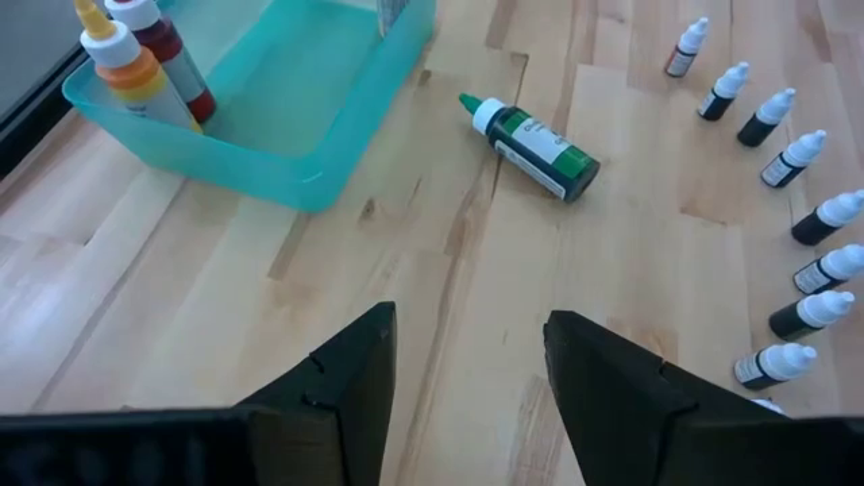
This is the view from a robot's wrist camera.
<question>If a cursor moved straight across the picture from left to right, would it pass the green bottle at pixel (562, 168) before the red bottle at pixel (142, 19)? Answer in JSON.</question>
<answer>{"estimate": "no"}</answer>
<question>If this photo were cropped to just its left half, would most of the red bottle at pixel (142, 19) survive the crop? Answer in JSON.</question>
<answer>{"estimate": "yes"}</answer>
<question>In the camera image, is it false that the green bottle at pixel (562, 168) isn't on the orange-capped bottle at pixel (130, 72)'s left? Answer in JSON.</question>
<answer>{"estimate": "no"}</answer>
